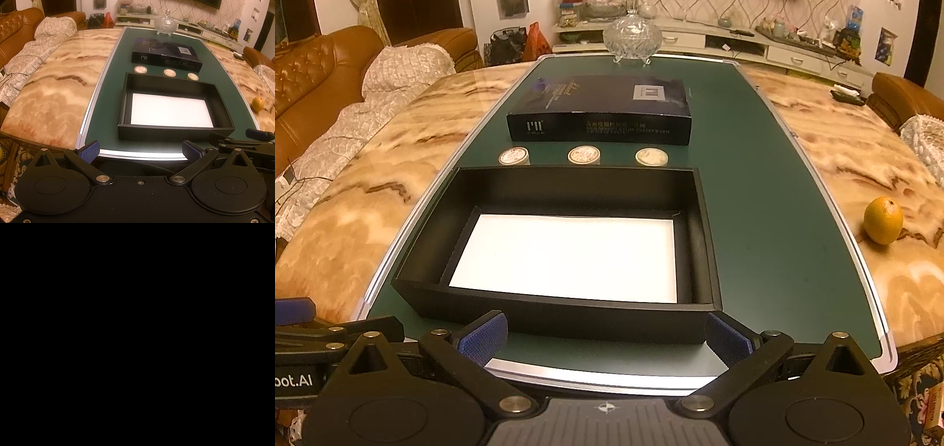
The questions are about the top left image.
| the green mat @ (106, 96) depth estimate | 34.9 cm |
| the marble table @ (51, 89) depth from viewpoint | 36.3 cm |
| the point at (225, 150) distance from viewpoint | 10.8 cm |
| the point at (234, 41) → the marble table @ (51, 89) length | 287.7 cm |
| the point at (180, 123) / the open black box @ (221, 103) distance | 13.4 cm |
| the open black box @ (221, 103) depth | 30.6 cm |
